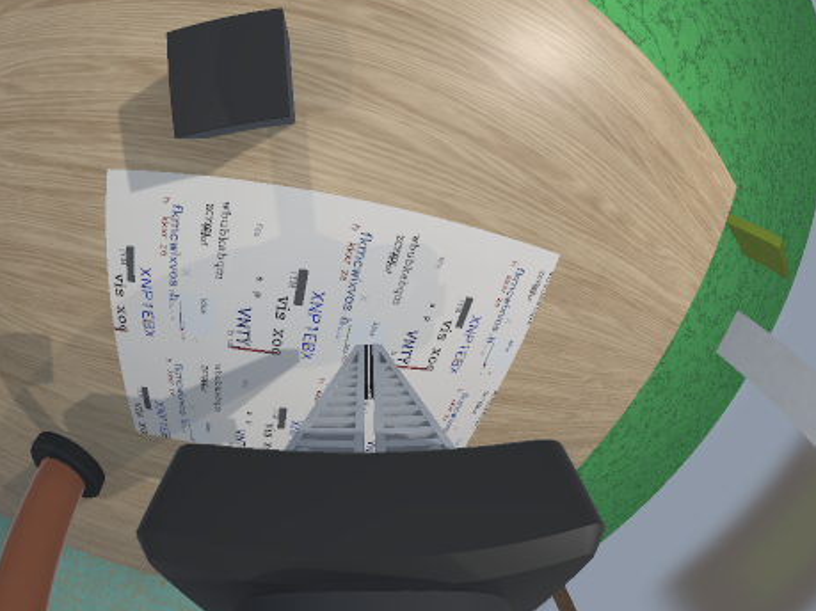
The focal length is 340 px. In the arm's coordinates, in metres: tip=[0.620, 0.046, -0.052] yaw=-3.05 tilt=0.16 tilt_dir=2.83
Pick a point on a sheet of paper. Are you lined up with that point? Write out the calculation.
Sheet of paper: pixel (294, 302)
Spot straight below the gripper: (356, 308)
Error right in the picture ~ -0.038 m
Error up in the picture ~ 0.008 m
Picture right, in the arm's axes = (cos(yaw), sin(yaw)) = (cos(-3.05), sin(-3.05)) = (-0.996, -0.091)
Picture up, in the arm's axes = (-sin(yaw), cos(yaw)) = (0.091, -0.996)
Move = error right * picture right + error up * picture up = -0.038 * (-0.996, -0.091) + 0.008 * (0.091, -0.996) = (0.039, -0.005) m
New position = tip + move = (0.620, 0.046) + (0.039, -0.005) = (0.659, 0.041) m
Length of the move = sqrt(0.039**2 + (-0.005)**2) = 0.039 m
Lined up (within 0.02 m)? 0.039 >= 0.02, so no
